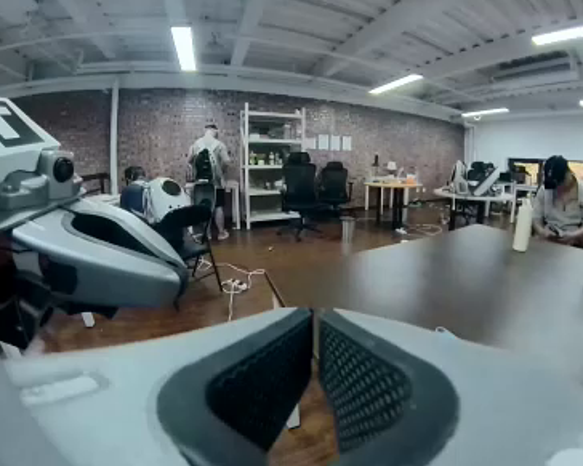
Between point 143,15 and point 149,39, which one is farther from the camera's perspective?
point 149,39

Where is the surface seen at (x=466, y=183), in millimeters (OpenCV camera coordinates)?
(1817, -457, 2101)

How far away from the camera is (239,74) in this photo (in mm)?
3334

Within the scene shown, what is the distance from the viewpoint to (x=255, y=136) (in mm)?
3329

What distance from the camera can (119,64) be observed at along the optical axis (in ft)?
8.342

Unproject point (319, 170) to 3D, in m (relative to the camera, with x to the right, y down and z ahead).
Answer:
(0.513, -1.148, 4.341)

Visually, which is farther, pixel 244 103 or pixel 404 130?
pixel 404 130

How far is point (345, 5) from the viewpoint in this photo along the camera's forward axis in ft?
6.255

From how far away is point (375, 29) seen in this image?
2.105 meters

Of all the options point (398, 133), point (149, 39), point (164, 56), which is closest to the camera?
point (149, 39)

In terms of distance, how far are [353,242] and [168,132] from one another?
3198 mm

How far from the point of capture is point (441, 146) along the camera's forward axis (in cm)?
518.1

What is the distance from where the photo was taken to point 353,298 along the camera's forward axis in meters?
0.570

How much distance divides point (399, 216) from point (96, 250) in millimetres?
4029

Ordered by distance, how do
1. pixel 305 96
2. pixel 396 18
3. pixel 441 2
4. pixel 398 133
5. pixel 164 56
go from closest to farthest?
1. pixel 441 2
2. pixel 396 18
3. pixel 164 56
4. pixel 305 96
5. pixel 398 133

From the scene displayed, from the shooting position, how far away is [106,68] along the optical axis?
2531mm

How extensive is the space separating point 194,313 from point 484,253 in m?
1.751

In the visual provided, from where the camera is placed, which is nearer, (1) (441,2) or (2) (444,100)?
(1) (441,2)

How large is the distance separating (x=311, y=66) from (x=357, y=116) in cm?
136.7

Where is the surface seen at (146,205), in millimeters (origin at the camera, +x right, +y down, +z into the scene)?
(-1075, -169, 1674)

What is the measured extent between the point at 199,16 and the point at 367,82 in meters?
3.303

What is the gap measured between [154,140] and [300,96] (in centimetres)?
255.8

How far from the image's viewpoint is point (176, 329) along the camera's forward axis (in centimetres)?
151.7
